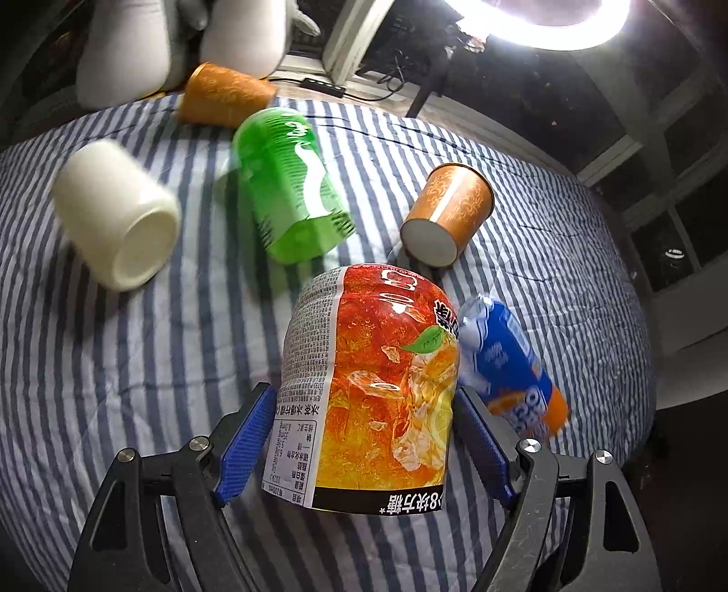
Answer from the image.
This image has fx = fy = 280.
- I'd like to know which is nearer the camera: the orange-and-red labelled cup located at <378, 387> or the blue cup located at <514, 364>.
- The orange-and-red labelled cup.
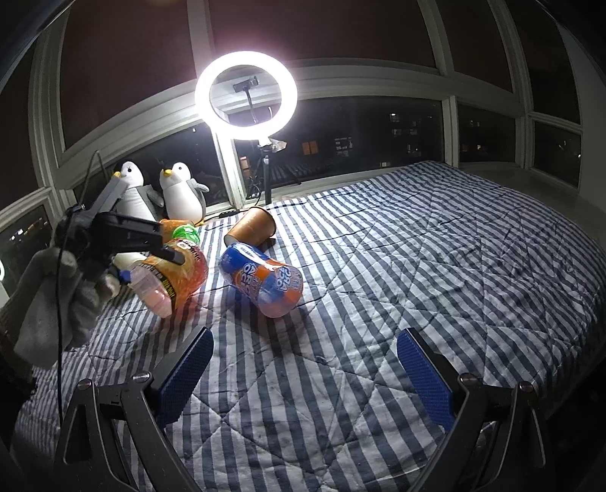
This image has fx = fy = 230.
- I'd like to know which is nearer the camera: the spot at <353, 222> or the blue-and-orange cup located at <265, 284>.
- The blue-and-orange cup located at <265, 284>.
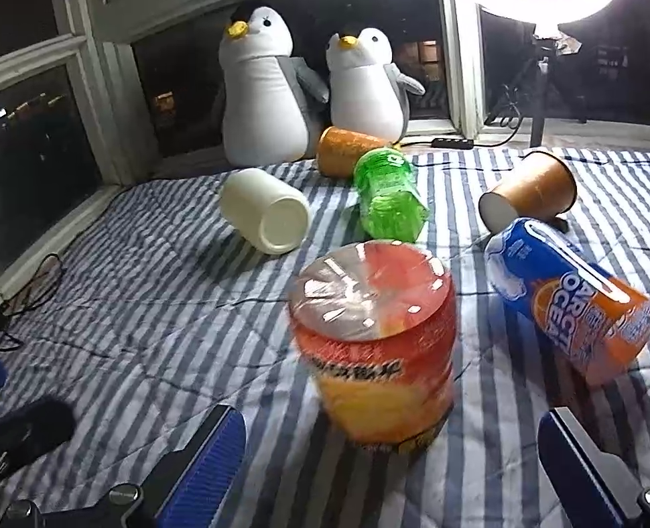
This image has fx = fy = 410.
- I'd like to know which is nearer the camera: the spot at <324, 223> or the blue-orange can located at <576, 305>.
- The blue-orange can located at <576, 305>.
